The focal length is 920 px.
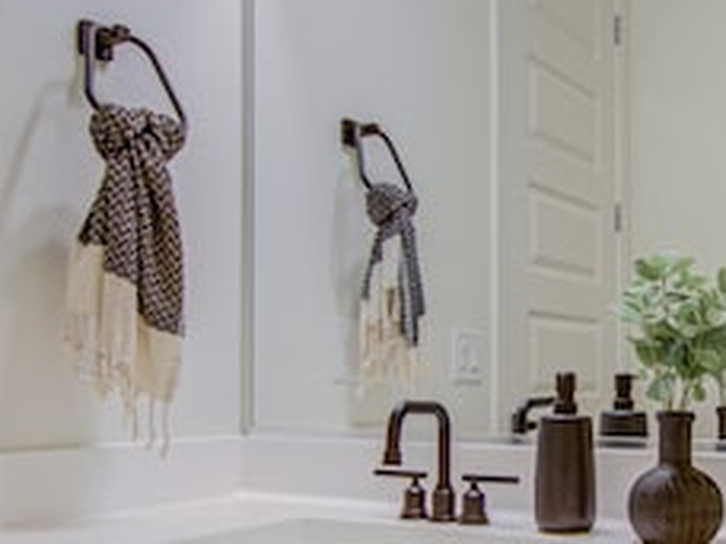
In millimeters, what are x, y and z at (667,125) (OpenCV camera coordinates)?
(411, -199, 1207)

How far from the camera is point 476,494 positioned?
125 cm

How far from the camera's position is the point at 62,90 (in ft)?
4.85

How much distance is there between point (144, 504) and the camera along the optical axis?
151 centimetres

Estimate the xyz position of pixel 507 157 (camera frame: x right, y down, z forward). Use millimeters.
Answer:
(223, -169, 1388)

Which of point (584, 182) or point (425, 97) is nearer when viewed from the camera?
point (584, 182)

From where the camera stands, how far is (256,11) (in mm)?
1756

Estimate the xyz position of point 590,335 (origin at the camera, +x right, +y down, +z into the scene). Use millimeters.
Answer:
(322, 89, 1257)

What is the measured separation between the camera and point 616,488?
3.87ft

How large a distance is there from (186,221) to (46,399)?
367 mm

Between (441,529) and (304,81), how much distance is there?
84cm

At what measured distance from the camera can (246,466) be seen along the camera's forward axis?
165 cm

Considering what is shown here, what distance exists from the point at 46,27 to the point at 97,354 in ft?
1.54

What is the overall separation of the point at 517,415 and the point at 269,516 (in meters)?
0.41

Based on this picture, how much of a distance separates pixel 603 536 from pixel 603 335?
0.28 m

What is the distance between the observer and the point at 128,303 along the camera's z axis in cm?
137

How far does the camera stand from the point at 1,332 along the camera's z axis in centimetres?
140

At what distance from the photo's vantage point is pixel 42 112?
4.78 ft

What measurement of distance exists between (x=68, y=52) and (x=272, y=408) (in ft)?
2.03
